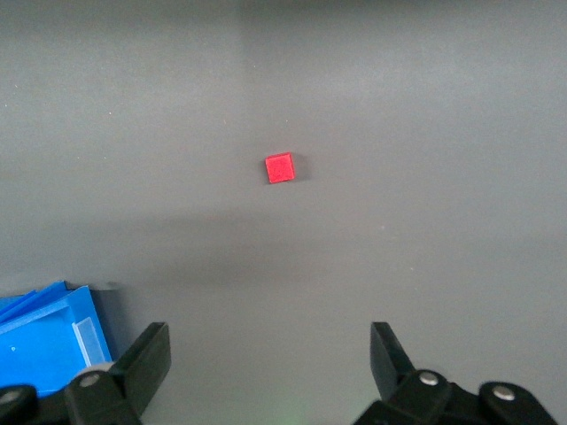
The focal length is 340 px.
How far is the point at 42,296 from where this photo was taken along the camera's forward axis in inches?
22.01

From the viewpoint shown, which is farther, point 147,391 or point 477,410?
point 147,391

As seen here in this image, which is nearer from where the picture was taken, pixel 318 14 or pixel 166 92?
pixel 318 14

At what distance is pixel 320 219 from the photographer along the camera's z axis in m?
0.54

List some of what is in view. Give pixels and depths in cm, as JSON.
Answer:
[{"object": "red cube", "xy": [280, 167], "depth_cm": 50.1}]

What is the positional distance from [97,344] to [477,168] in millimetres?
674

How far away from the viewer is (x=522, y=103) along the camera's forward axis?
47.6 centimetres

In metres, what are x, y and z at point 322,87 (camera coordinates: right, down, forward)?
(0.052, -0.181, 0.488)

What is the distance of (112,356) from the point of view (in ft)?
2.09

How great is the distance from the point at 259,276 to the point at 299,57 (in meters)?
0.34

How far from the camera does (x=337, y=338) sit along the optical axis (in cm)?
59.5

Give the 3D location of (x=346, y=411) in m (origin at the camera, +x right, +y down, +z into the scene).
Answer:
(0.114, 0.369, 0.635)

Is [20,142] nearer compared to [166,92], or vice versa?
[166,92]

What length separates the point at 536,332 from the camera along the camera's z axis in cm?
56.8

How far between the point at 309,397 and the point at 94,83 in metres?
0.64

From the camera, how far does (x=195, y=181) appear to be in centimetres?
53.7

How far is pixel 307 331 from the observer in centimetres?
59.5

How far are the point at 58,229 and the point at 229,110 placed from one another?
1.169 ft
